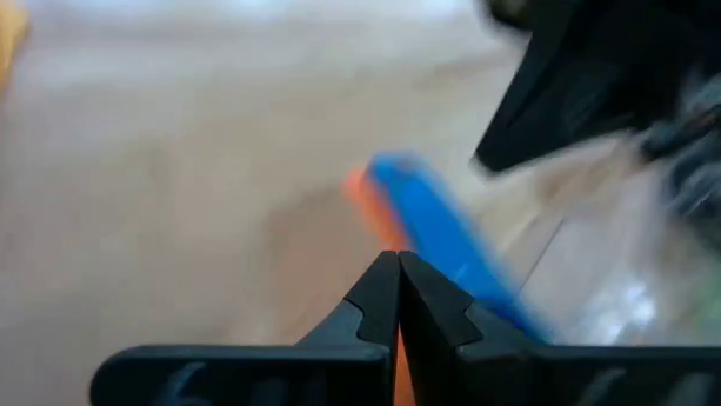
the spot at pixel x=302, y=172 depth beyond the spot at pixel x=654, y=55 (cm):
6.2
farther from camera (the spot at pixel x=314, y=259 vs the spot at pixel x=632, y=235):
spot at pixel x=632, y=235
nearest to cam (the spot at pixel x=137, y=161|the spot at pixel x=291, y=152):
spot at pixel x=137, y=161
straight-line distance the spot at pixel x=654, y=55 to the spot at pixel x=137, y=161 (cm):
20.0
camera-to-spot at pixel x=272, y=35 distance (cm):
22.5
